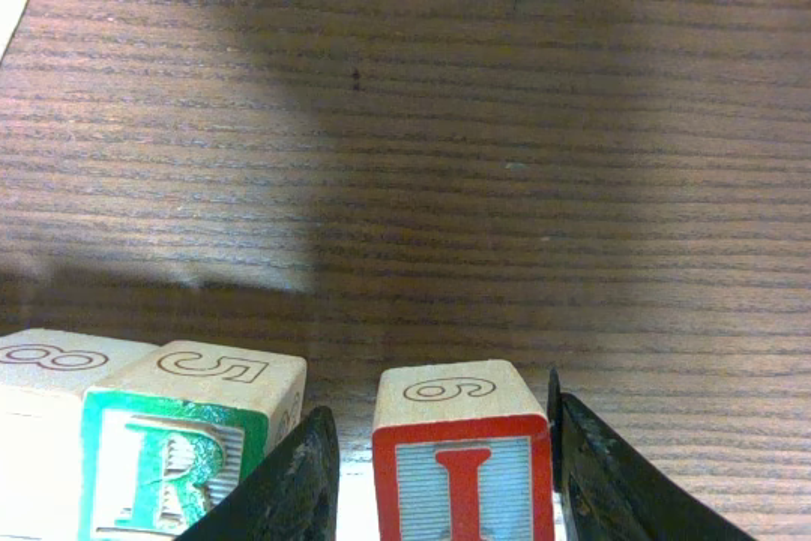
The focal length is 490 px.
Q1. The gripper stays where it is. In which sideways direction in the picture should the cube at 29,370 be moved to line up with it?
A1. right

Q2. To put the cube at 29,370 where the block at 460,435 is, should it go right or left in the photo?
A2. right

